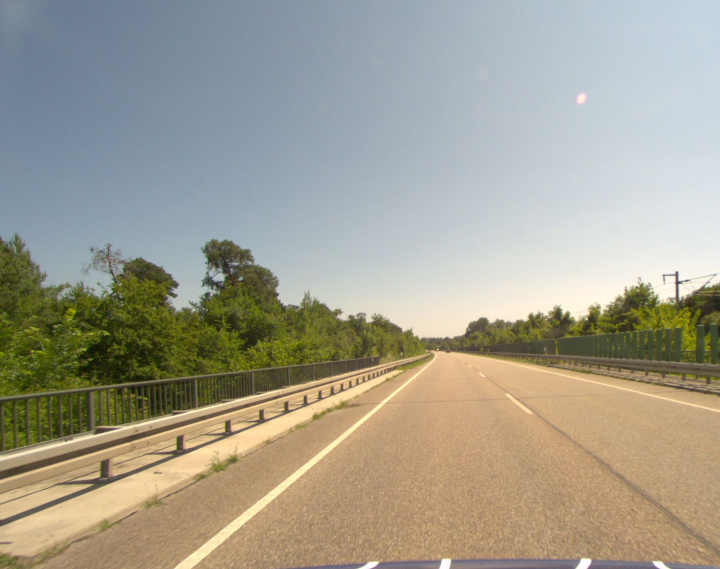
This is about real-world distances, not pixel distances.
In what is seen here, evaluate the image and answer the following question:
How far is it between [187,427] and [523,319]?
7246 centimetres

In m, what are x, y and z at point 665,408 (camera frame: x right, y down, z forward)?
(7.18, 2.81, 8.20)

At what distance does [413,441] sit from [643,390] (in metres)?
9.11

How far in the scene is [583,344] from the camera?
2177cm

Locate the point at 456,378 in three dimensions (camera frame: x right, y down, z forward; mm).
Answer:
(5185, 4928, 21103)

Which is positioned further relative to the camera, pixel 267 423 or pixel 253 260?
pixel 253 260

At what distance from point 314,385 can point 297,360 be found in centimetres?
1076

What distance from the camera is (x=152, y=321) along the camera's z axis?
3073 centimetres

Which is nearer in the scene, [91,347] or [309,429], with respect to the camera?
[309,429]

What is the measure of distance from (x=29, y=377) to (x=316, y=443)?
8.67m

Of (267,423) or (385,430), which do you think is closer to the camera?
(385,430)

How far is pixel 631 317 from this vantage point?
30958 mm

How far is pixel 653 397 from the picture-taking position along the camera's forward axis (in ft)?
32.0

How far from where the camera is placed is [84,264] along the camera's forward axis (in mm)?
61838

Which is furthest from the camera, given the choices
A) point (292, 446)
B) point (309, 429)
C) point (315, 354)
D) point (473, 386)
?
point (315, 354)

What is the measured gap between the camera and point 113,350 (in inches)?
1150

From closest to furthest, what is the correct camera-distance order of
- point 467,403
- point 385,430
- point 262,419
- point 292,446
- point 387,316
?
1. point 292,446
2. point 385,430
3. point 262,419
4. point 467,403
5. point 387,316

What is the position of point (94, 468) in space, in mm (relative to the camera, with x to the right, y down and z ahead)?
(-2709, 1943, 4734)

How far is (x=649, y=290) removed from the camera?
32.1 m

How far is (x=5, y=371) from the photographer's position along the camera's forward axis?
12.7 metres

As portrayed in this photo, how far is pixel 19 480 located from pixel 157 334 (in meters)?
30.3

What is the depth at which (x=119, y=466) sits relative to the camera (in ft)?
16.5

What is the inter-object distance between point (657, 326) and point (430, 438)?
22.4 m
